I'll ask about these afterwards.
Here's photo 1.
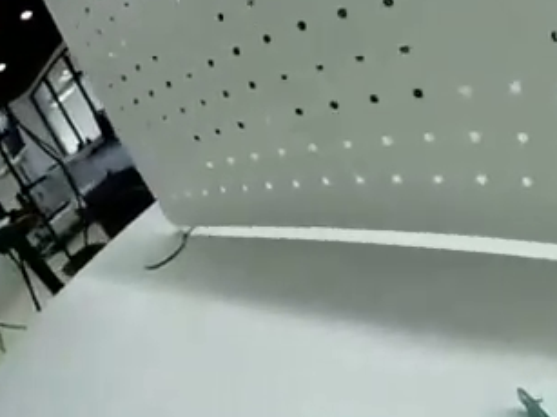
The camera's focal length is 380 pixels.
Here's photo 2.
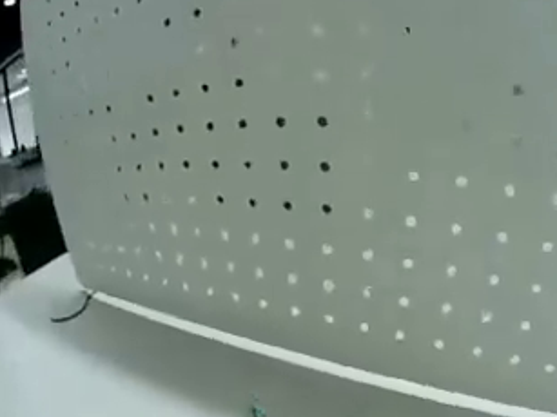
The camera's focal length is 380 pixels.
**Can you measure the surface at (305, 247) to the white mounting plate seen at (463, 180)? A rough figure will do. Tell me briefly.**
~0.11 metres

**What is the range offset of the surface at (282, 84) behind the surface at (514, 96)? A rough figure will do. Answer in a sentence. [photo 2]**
The gap is 0.06 metres.

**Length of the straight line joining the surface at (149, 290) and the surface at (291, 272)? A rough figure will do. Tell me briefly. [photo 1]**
0.15 metres or so.

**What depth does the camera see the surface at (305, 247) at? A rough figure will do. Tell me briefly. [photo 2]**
Approximately 0.24 metres.

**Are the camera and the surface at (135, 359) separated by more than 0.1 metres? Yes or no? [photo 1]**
Yes.

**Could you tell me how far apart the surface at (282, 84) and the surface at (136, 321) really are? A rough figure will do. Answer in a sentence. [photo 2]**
My estimate is 0.27 metres.

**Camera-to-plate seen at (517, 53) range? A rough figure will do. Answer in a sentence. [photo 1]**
It's roughly 0.14 metres from the lens.

